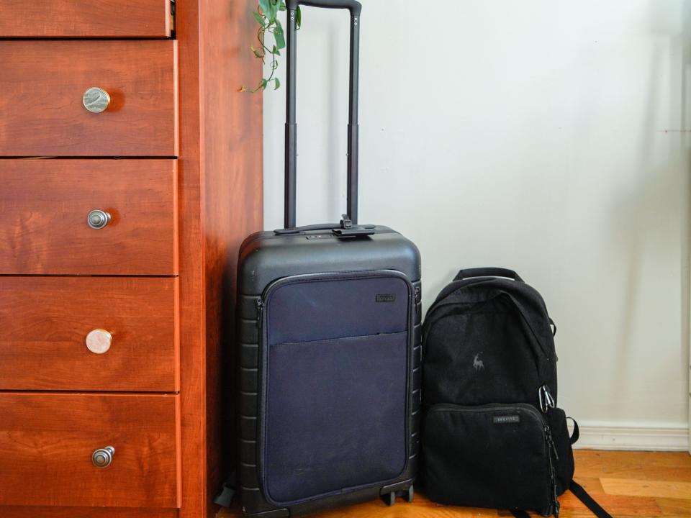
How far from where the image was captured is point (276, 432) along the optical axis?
1.03 metres

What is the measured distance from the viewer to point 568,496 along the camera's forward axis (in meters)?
1.21

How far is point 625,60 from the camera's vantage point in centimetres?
134

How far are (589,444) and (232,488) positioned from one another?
2.77 ft

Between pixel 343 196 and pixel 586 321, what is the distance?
64cm

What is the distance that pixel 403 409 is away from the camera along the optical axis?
1107mm

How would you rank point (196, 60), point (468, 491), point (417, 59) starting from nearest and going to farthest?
point (196, 60), point (468, 491), point (417, 59)

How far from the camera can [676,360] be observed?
140 cm

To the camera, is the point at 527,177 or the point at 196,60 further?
the point at 527,177

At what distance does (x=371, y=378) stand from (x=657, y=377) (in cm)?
77

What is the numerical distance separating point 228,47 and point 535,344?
0.82 meters

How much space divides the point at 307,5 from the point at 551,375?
0.90m

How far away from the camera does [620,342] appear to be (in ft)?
4.62

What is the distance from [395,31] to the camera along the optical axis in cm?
135

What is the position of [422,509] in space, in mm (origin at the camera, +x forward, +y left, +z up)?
(1165, -149, -488)

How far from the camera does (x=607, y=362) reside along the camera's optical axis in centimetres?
141

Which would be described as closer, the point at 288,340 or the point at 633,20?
the point at 288,340

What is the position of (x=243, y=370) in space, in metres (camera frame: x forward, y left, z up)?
(1.02, 0.17, -0.19)

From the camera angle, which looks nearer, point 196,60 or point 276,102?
point 196,60

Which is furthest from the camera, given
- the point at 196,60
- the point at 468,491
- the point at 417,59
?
the point at 417,59

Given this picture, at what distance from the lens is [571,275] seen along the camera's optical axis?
4.58 feet

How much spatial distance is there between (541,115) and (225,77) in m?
0.72

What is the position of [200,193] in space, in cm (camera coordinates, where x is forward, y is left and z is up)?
(96, 23, 11)
